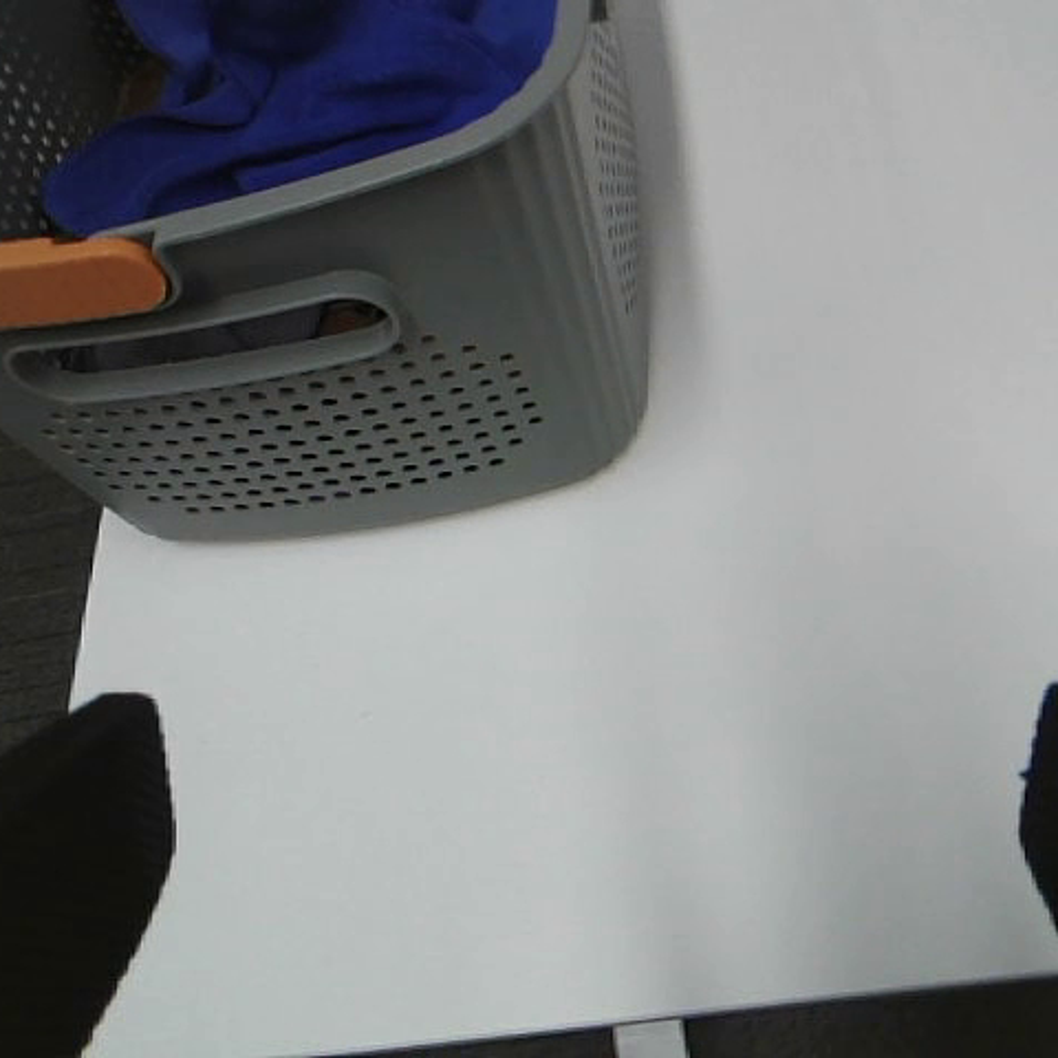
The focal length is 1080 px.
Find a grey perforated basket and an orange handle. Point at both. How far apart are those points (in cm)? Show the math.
Grey perforated basket: pixel (360, 419), depth ≈ 37.1 cm
Orange handle: pixel (27, 283), depth ≈ 28.8 cm
Gap across the image ≈ 7.5 cm
Depth gap = 37.1 - 28.8 = 8.3 cm
Total distance = sqrt(gap across the image^2 + depth gap^2) = sqrt(7.5^2 + 8.3^2) = 11.2 cm
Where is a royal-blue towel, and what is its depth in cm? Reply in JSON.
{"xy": [316, 91], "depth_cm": 47.8}
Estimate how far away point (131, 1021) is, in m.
0.372
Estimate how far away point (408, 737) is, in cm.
40.3
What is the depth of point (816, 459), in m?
0.428
